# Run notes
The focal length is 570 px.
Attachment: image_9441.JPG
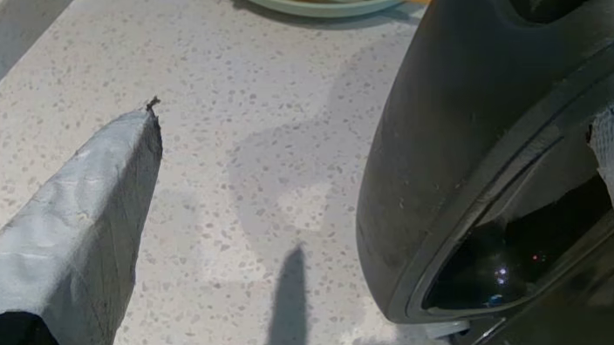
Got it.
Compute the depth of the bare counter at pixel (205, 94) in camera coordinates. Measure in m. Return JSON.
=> {"estimate_m": 0.354}
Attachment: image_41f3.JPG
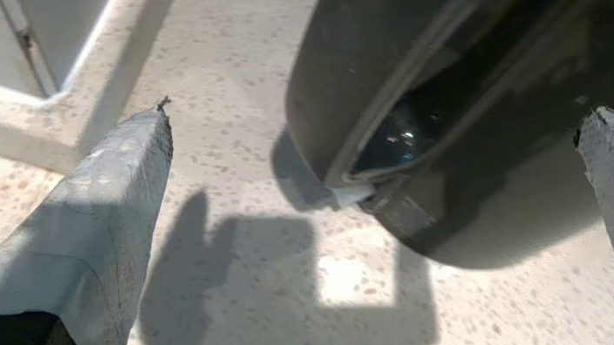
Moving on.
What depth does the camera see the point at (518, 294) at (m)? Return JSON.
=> {"estimate_m": 0.291}
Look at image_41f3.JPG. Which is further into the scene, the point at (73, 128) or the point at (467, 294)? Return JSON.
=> {"estimate": "point at (467, 294)"}
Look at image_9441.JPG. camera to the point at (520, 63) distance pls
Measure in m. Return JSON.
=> {"estimate_m": 0.095}
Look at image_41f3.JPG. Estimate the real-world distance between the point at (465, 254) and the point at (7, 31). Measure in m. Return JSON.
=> {"estimate_m": 0.213}
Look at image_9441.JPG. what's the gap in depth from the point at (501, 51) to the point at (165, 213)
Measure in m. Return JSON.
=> {"estimate_m": 0.214}
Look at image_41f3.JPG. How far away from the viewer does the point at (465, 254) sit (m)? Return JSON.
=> {"estimate_m": 0.270}
